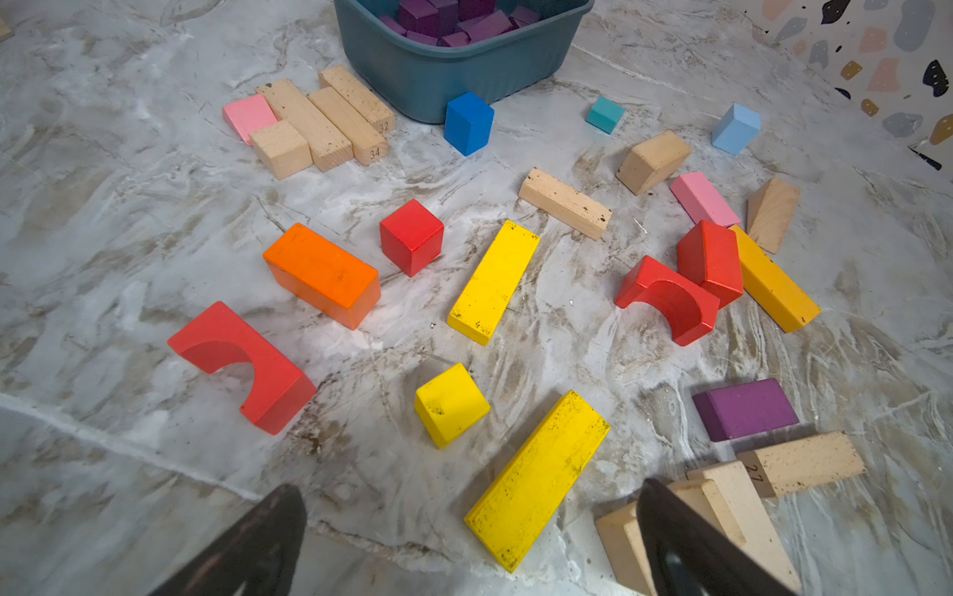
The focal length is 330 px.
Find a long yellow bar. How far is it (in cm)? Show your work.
Position in the image: (782, 299)
Edges: (750, 294), (778, 266)
Size in the image = √((778 − 750)² + (294 − 266)²) = 40 px
True size ≈ 3.2 cm
Distance from the camera = focal length × true size / size in the image = 330 × 3.2 / 40 = 26.4 cm
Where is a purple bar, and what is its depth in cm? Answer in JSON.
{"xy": [749, 408], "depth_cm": 20.8}
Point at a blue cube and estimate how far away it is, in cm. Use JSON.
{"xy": [739, 127], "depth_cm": 34.4}
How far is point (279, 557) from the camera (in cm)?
8.2
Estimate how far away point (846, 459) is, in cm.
20.5
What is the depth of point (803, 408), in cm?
23.2
